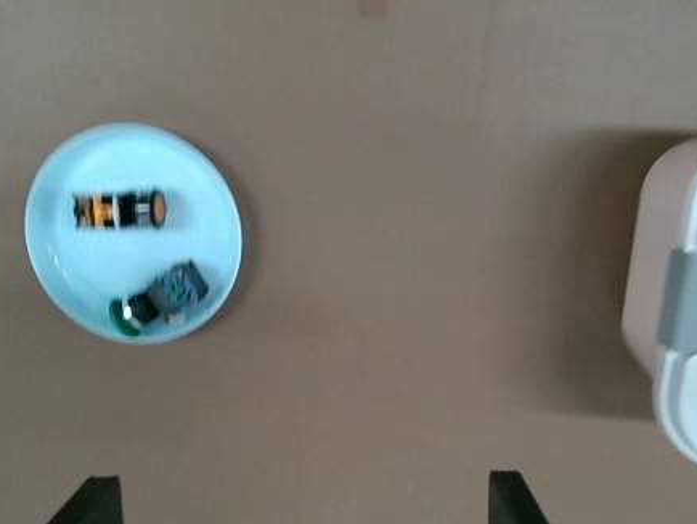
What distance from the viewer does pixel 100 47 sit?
1.664 feet

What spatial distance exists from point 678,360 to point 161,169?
41.4 cm

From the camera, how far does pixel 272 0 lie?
19.41 inches

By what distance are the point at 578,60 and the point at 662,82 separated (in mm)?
70

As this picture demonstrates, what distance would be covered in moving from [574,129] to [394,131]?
14.7cm

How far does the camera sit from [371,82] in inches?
19.88

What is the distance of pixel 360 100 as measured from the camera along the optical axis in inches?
20.03

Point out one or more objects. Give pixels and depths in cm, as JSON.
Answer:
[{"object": "dish", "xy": [53, 261], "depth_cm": 54.5}]

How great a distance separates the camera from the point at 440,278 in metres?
0.54

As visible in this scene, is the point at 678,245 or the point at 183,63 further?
the point at 183,63

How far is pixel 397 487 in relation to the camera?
0.59 meters

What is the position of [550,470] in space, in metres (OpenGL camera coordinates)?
(0.187, -0.193, -0.581)

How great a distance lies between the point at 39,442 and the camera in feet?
1.96

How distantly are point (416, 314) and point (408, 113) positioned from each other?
0.17 metres

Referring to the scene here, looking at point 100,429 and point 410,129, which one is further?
point 100,429

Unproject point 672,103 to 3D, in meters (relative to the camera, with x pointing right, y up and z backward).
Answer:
(0.262, 0.128, -0.499)

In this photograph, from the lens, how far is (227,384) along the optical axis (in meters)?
0.57

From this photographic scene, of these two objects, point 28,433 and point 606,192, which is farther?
point 28,433
